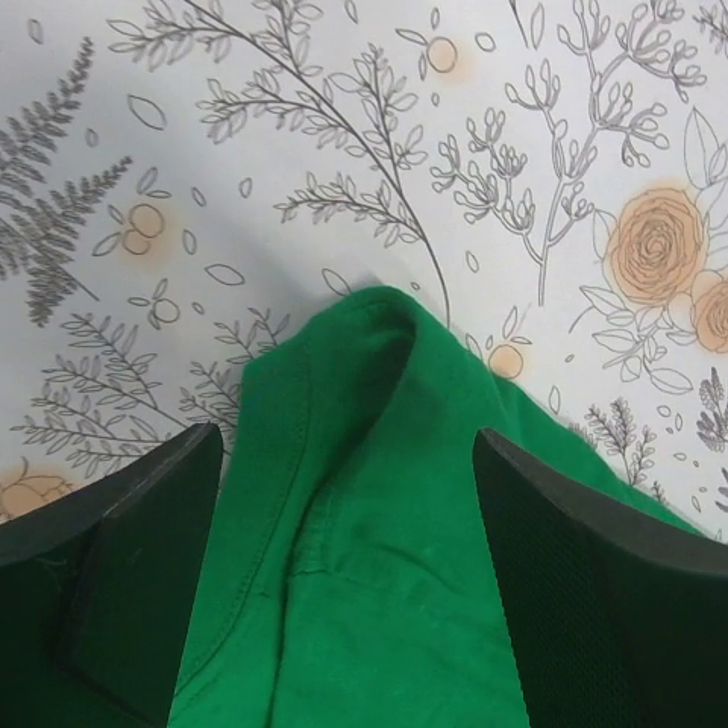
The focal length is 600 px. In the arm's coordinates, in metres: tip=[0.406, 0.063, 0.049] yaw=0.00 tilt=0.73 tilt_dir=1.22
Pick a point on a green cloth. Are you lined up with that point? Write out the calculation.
Green cloth: pixel (348, 607)
Where the gripper would land if lowered straight down: (318, 415)
Gap right in the image ~ 0.010 m
Gap up in the image ~ -0.067 m
Image right, in the arm's axes = (cos(yaw), sin(yaw)) = (cos(0.00), sin(0.00)) = (1.000, 0.000)
Image up, in the arm's axes = (-sin(yaw), cos(yaw)) = (0.000, 1.000)
Move = gap right * image right + gap up * image up = 0.010 * (1.000, 0.000) + (-0.067) * (0.000, 1.000) = (0.010, -0.067) m
New position = tip + move = (0.406, 0.063) + (0.010, -0.067) = (0.416, -0.004) m
Distance to move = sqrt(0.010**2 + (-0.067)**2) = 0.068 m
Lined up (within 0.02 m)? 0.068 >= 0.02, so no
